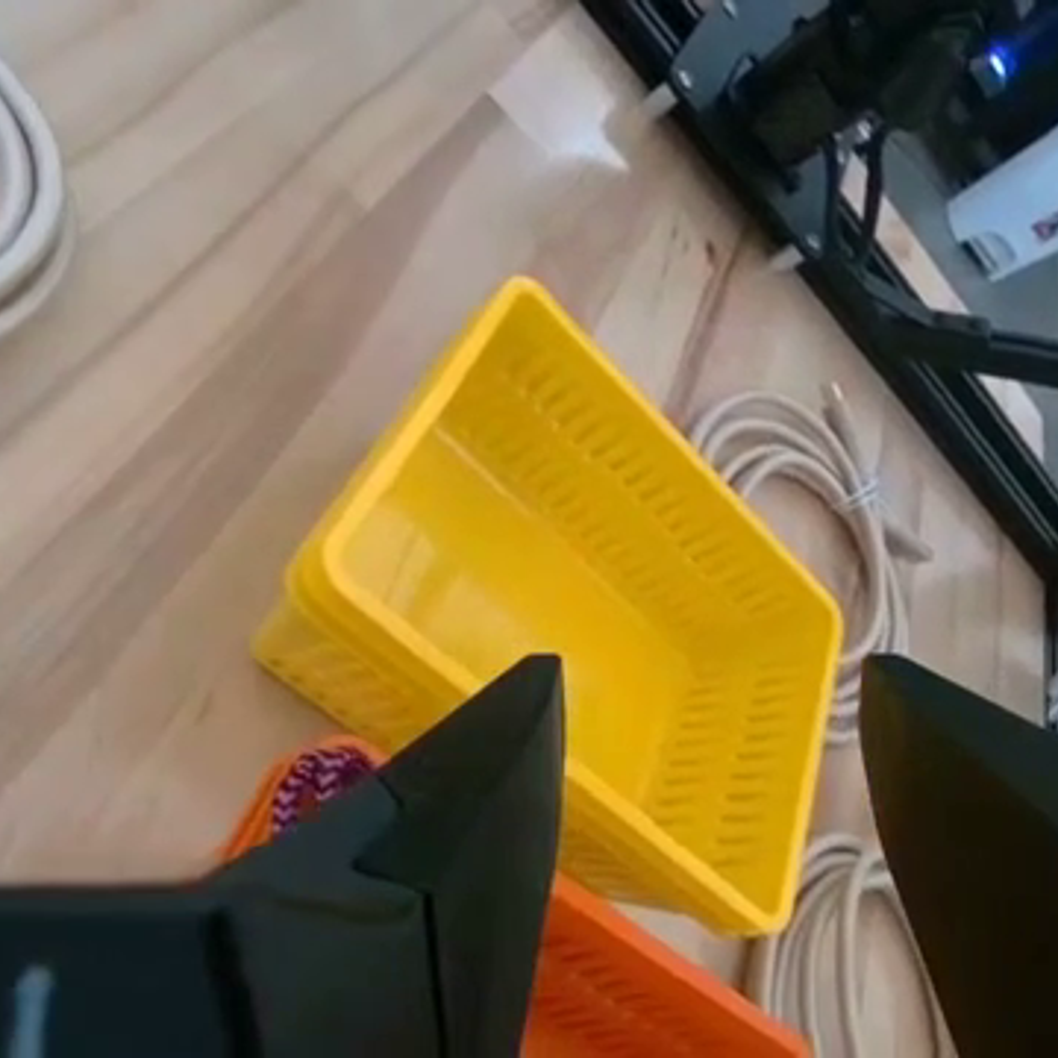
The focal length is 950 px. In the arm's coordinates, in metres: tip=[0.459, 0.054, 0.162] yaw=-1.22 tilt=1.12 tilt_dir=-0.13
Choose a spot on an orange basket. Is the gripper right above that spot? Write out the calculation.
Orange basket: pixel (621, 1000)
Going straight down, the gripper lands at: (164, 916)
Offset right in the picture ≈ 0.094 m
Offset up in the picture ≈ -0.013 m
Picture right, in the arm's axes = (cos(yaw), sin(yaw)) = (cos(-1.22), sin(-1.22)) = (0.344, -0.939)
Picture up, in the arm's axes = (-sin(yaw), cos(yaw)) = (0.939, 0.344)
Move = offset right × picture right + offset up × picture up = 0.094 × (0.344, -0.939) + (-0.013) × (0.939, 0.344) = (0.020, -0.093) m
Target = tip + move = (0.459, 0.054) + (0.020, -0.093) = (0.479, -0.039) m
Distance to move = √(0.020² + (-0.093)²) = 0.095 m
Lined up (within 0.02 m)? 0.095 ≥ 0.02, so no
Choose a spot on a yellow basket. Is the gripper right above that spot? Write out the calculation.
Yellow basket: pixel (539, 530)
Going straight down, the gripper lands at: (164, 916)
Offset right in the picture ≈ 0.081 m
Offset up in the picture ≈ 0.128 m
Picture right, in the arm's axes = (cos(yaw), sin(yaw)) = (cos(-1.22), sin(-1.22)) = (0.344, -0.939)
Picture up, in the arm's axes = (-sin(yaw), cos(yaw)) = (0.939, 0.344)
Move = offset right × picture right + offset up × picture up = 0.081 × (0.344, -0.939) + 0.128 × (0.939, 0.344) = (0.148, -0.032) m
Target = tip + move = (0.459, 0.054) + (0.148, -0.032) = (0.607, 0.022) m
Distance to move = √(0.148² + (-0.032)²) = 0.151 m
Lined up (within 0.02 m)? 0.151 ≥ 0.02, so no
